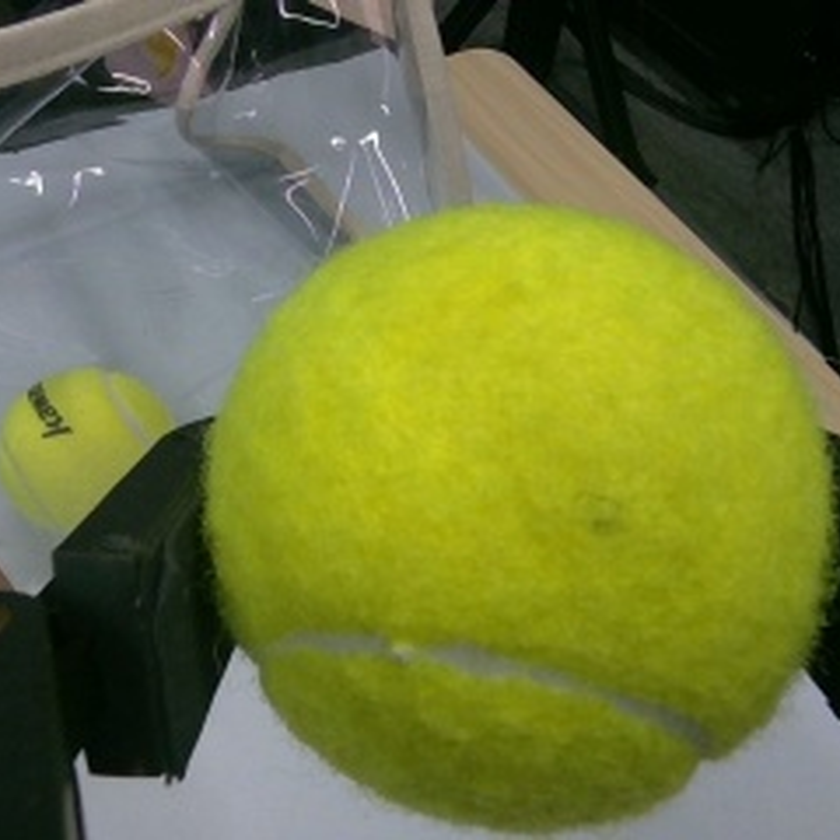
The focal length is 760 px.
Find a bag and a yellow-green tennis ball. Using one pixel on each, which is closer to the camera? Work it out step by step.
Bag: at (22, 194), depth ≈ 41.9 cm
Yellow-green tennis ball: at (85, 421), depth ≈ 27.6 cm
Compare the depths: 27.6 < 41.9
Answer: yellow-green tennis ball
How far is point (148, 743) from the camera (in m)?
0.072
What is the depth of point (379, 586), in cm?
6.1
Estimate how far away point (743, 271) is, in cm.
135.0
